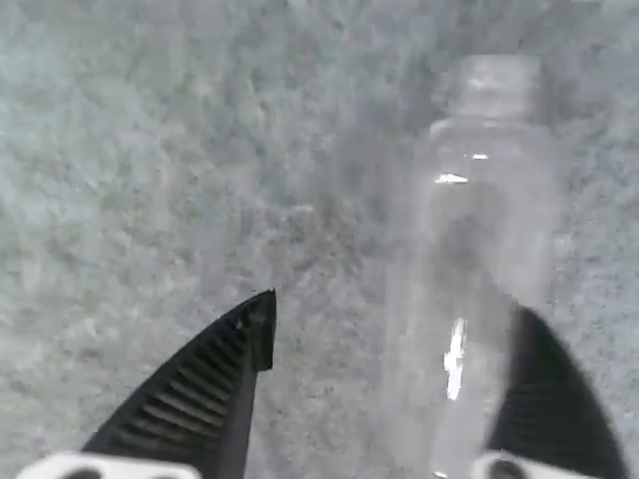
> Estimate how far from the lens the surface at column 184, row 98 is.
0.140 m
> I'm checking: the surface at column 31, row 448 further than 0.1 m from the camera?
yes
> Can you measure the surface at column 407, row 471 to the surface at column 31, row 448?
0.123 m
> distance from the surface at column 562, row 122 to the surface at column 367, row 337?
0.087 m
